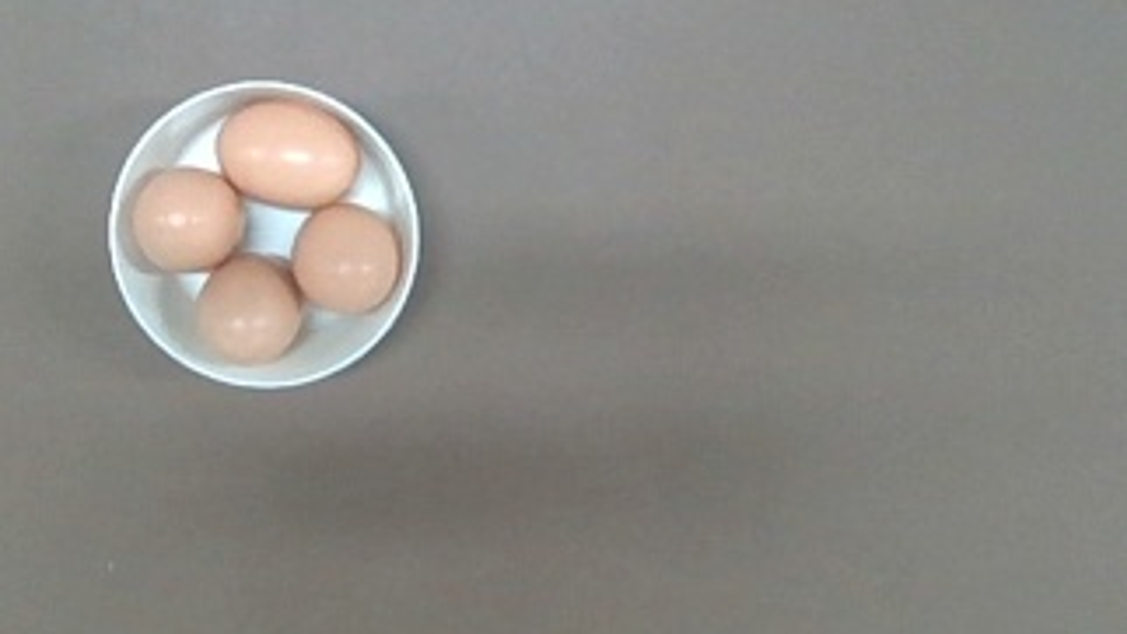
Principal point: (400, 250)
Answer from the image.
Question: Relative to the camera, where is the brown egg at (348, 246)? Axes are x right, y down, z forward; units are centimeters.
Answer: [-2.0, -0.1, 51.7]

